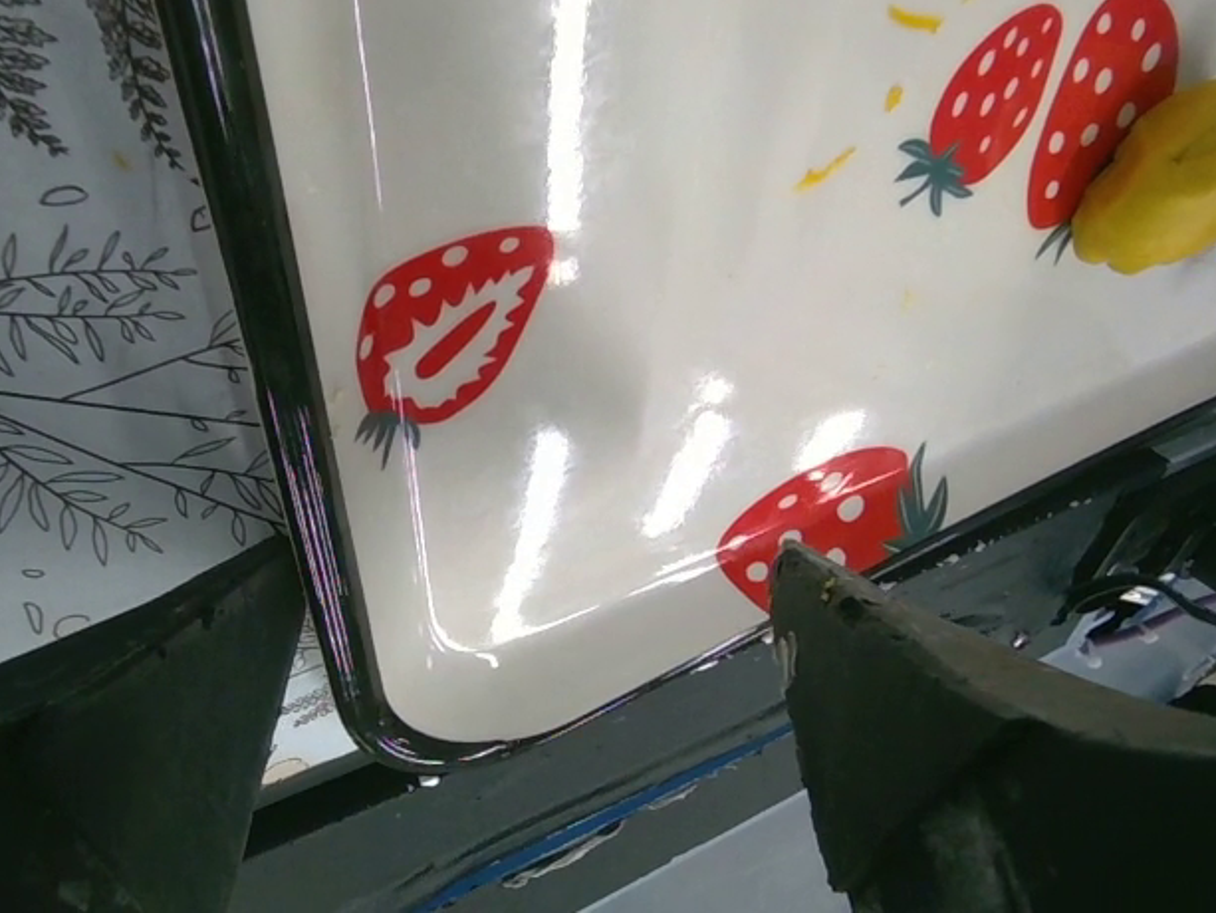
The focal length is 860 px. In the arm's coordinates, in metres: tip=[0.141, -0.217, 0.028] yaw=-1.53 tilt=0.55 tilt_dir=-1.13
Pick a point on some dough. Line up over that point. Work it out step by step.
Dough: at (1193, 171)
Spot straight below the gripper: (481, 494)
Offset right in the image: about 0.161 m
Offset up in the image: about 0.041 m
Image right, in the arm's axes = (cos(yaw), sin(yaw)) = (cos(-1.53), sin(-1.53)) = (0.041, -0.999)
Image up, in the arm's axes = (-sin(yaw), cos(yaw)) = (0.999, 0.041)
Move = offset right * image right + offset up * image up = 0.161 * (0.041, -0.999) + 0.041 * (0.999, 0.041) = (0.048, -0.159) m
Goal = tip + move = (0.141, -0.217) + (0.048, -0.159) = (0.189, -0.376) m
Length of the move = sqrt(0.048^2 + (-0.159)^2) = 0.166 m
Lined up already (within 0.02 m)? 0.166 >= 0.02, so no
